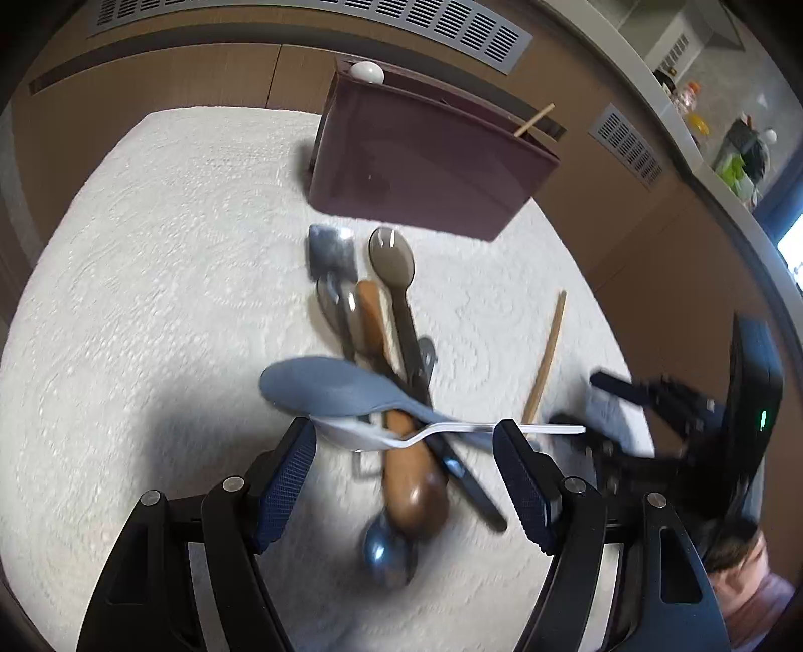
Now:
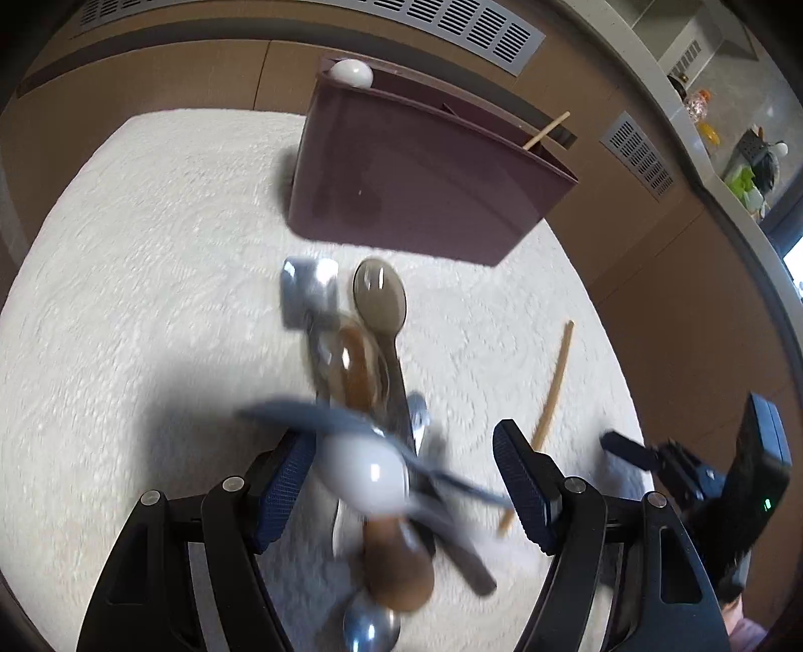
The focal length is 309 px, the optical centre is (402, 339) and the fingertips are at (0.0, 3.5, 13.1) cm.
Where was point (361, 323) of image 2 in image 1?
[376, 277]
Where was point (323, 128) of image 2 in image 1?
[342, 118]
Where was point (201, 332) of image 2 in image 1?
[236, 284]
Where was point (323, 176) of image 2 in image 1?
[341, 160]
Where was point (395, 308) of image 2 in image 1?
[405, 267]
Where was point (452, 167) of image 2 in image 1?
[450, 151]
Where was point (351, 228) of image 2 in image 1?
[364, 205]
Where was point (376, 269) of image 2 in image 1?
[387, 232]
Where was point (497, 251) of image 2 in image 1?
[492, 229]
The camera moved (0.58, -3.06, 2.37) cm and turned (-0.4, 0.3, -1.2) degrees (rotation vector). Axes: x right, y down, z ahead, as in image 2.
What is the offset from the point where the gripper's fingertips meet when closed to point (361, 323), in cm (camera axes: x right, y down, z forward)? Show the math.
Match in image 1: (376, 277)
Lens distortion: small
With the camera's turn undone = (376, 277) rotated by (0.4, -0.3, 1.2) degrees = (376, 274)
Shift in y = 274 - 323 = -49 px
Pixels from centre = 274 - 339 = -65 px
Depth = (focal length * move down - pixels from centre * move ahead) / shift = (309 * (-3.06) - (-65) * 2.37) / (-49) = (-945.54 - (-154.05)) / (-49) = -791.49 / (-49) = 16.2 cm
Right of the camera = (x - centre x) * depth / focal length = (361 - 402) * 16.2 / 309 = -2.1 cm
Down from the camera = (y - centre y) * depth / focal length = (323 - 339) * 16.2 / 309 = -0.8 cm
Offset = (right, down, depth) - fingertips = (-2.1, -0.8, 16.2) - (0.0, 3.5, 13.1) = (-2.1, -4.3, 3.1) cm
Is that point where the fingertips would close? no
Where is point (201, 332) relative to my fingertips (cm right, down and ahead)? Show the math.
Match in image 1: (236, 284)
Lens distortion: too large to triangulate
Depth by eye ≈ 12.8 cm
Right of the camera ≈ -9.8 cm
Down from the camera ≈ -0.3 cm
Offset = (right, down, depth) - fingertips = (-9.8, -0.3, 12.8) - (0.0, 3.5, 13.1) = (-9.8, -3.8, -0.3) cm
Is that point where the fingertips would close? no
